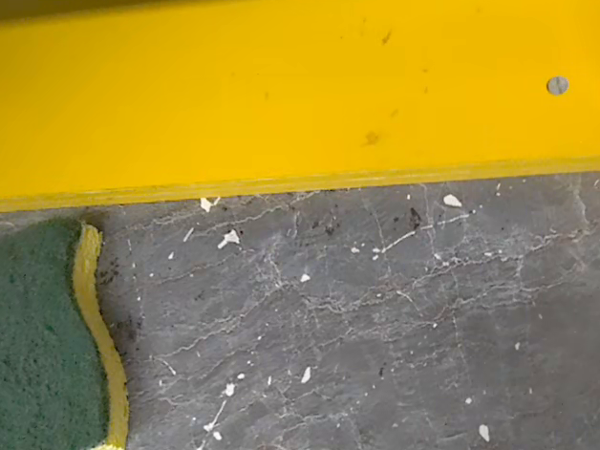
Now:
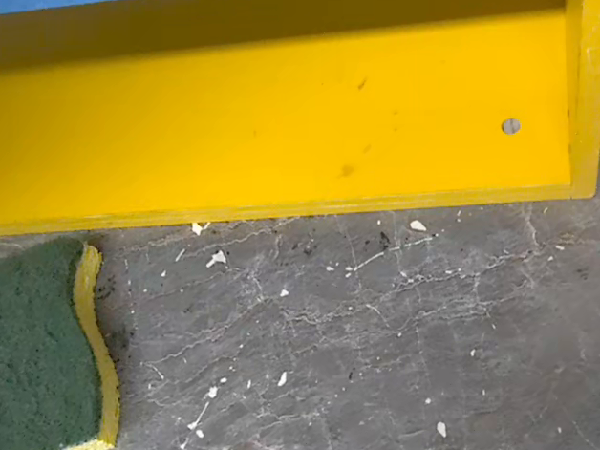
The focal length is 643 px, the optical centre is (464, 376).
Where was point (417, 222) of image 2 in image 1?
[452, 196]
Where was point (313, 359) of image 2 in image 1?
[340, 353]
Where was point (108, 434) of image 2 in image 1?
[117, 437]
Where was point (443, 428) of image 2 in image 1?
[486, 431]
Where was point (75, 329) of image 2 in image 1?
[77, 321]
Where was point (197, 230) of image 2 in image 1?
[206, 207]
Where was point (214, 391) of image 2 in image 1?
[231, 388]
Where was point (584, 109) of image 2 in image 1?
out of view
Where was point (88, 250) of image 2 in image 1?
[87, 231]
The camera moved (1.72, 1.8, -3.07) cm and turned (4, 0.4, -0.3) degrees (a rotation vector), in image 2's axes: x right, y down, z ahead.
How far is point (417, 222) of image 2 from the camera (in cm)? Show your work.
Same point in image 1: (452, 196)
Lens distortion: small, but non-square pixels can throw off triangulation
Estimated depth ≈ 33.9 cm
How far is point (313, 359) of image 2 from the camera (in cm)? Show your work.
Same point in image 1: (340, 353)
Lens distortion: small
Corrected for the turn = (340, 353) rotated by (-4, -0.4, 0.3) degrees = (335, 397)
Parallax in y = 397 - 359 = 38 px
Pixels from centre = 397 - 376 = 21 px
Depth = (focal length * move down - pixels from centre * move ahead) / parallax = (643 * 1.8 - 21 * (-3.07)) / 38 = (1157.4 - (-64.47)) / 38 = 1221.87 / 38 = 32.2 cm
